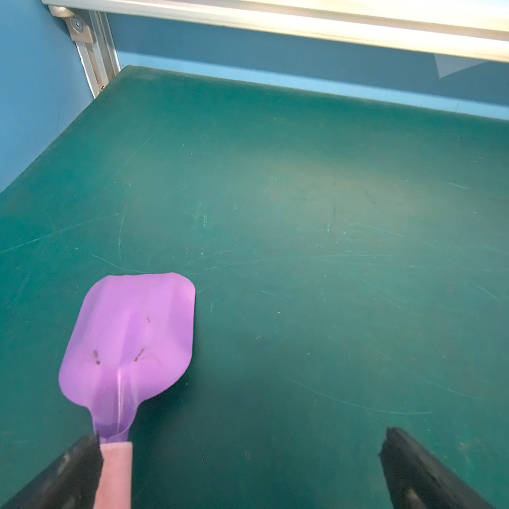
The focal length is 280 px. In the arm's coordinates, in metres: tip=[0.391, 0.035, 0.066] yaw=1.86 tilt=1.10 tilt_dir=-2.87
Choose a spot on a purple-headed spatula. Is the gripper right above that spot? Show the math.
Purple-headed spatula: pixel (128, 335)
Going straight down, the gripper lands at: (231, 466)
Error right in the picture ≈ -0.059 m
Error up in the picture ≈ 0.057 m
Picture right, in the arm's axes = (cos(yaw), sin(yaw)) = (cos(1.86), sin(1.86)) = (-0.285, 0.958)
Picture up, in the arm's axes = (-sin(yaw), cos(yaw)) = (-0.958, -0.285)
Move = error right × picture right + error up × picture up = -0.059 × (-0.285, 0.958) + 0.057 × (-0.958, -0.285) = (-0.038, -0.073) m
New position = tip + move = (0.391, 0.035) + (-0.038, -0.073) = (0.353, -0.038) m
Length of the move = √((-0.038)² + (-0.073)²) = 0.082 m
Lined up (within 0.02 m)? 0.082 ≥ 0.02, so no
